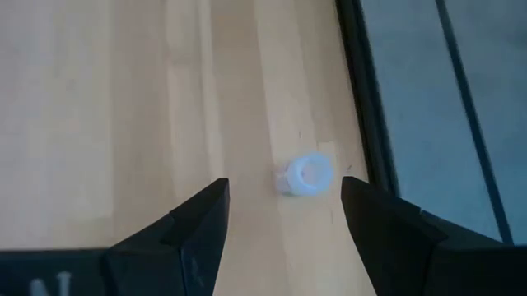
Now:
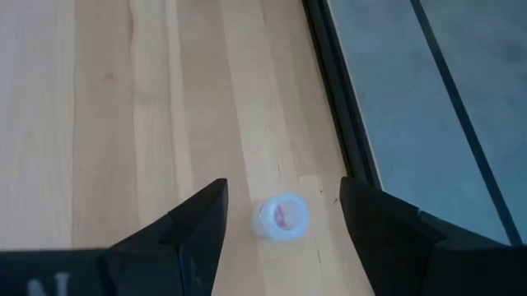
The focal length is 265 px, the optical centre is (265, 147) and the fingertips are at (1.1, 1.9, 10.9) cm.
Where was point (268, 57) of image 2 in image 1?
[295, 28]
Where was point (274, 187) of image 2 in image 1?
[296, 149]
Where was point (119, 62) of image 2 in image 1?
[153, 23]
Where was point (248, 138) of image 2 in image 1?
[272, 105]
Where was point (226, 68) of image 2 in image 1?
[254, 35]
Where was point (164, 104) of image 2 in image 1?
[195, 65]
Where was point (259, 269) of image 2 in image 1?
[278, 223]
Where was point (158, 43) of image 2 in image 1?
[189, 6]
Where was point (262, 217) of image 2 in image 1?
[283, 175]
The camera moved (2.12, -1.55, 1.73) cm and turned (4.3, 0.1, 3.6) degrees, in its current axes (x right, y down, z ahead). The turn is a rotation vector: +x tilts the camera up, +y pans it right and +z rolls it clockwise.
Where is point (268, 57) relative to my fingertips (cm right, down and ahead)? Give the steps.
In image 1: (295, 28)
Lens distortion: small
Without the rotation = (295, 28) rotated by (-4.3, -0.1, -3.6) degrees = (287, 50)
Parallax in x = 287 - 268 = 19 px
Pixels from centre = 287 - 265 = 22 px
Depth = (focal length · move right - pixels from centre · move ahead) / parallax = (265 · 2.12 - 22 · 1.73) / 19 = (561.8 - 38.06) / 19 = 523.74 / 19 = 27.6 cm
Right of the camera = (x - centre x) · depth / focal length = (268 - 265) · 27.6 / 265 = 0.3 cm
Down from the camera = (y - centre y) · depth / focal length = (57 - 147) · 27.6 / 265 = -9.4 cm
From the fingertips = (right, down, depth) - fingertips = (0.3, -9.4, 27.6) - (1.1, 1.9, 10.9) = (-0.8, -11.3, 16.7) cm
Between the fingers? no
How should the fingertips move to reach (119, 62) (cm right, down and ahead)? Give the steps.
In image 1: (153, 23)
Lens distortion: small
Without the rotation = (153, 23) rotated by (-4.3, -0.1, -3.6) degrees = (149, 53)
Parallax in x = 149 - 119 = 30 px
Pixels from centre = 149 - 265 = -116 px
Depth = (focal length · move right - pixels from centre · move ahead) / parallax = (265 · 2.12 - (-116) · 1.73) / 30 = (561.8 - (-200.68)) / 30 = 762.48 / 30 = 25.4 cm
Right of the camera ≈ -14.2 cm
Down from the camera ≈ -8.2 cm
From the fingertips = (right, down, depth) - fingertips = (-14.2, -8.2, 25.4) - (1.1, 1.9, 10.9) = (-15.3, -10.1, 14.5) cm
Between the fingers? no
